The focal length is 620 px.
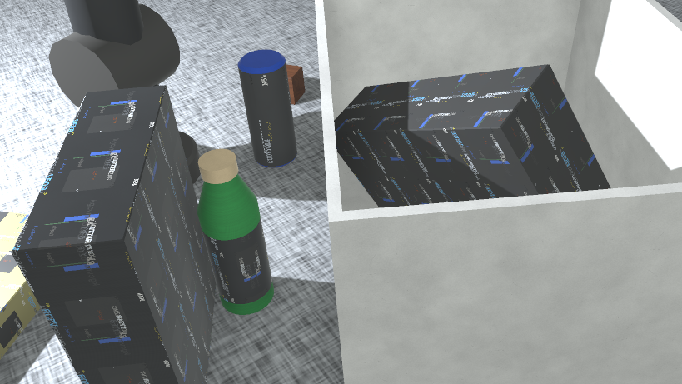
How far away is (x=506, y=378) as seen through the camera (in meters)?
0.44

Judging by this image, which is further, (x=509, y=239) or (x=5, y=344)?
(x=5, y=344)

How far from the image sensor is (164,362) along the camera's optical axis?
1.362 feet

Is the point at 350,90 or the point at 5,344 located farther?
the point at 350,90

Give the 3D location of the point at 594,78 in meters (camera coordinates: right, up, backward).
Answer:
(0.273, 0.122, -0.661)

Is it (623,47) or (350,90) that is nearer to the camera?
(623,47)

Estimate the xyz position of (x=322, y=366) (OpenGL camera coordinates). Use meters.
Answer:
(-0.015, -0.147, -0.527)

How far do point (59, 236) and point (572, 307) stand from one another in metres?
0.31

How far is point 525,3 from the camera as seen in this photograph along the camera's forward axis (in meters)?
0.68

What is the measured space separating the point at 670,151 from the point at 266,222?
39.8 cm

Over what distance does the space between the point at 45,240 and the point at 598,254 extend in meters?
0.32

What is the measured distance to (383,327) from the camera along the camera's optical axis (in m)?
0.40

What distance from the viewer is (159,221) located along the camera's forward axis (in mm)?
423

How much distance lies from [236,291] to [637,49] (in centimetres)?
42.7

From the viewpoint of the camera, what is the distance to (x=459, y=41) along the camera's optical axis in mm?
701

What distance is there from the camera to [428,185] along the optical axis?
47.8cm

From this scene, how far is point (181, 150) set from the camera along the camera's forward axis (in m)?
0.51

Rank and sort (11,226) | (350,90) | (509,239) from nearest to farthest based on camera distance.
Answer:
(509,239) < (11,226) < (350,90)

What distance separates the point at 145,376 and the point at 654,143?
1.518ft

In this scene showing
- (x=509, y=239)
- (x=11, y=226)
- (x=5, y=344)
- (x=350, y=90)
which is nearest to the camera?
(x=509, y=239)

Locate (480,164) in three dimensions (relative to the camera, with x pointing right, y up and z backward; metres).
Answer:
(0.093, 0.018, -0.413)

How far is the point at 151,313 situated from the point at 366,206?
1.096 ft

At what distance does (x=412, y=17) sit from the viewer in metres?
0.68
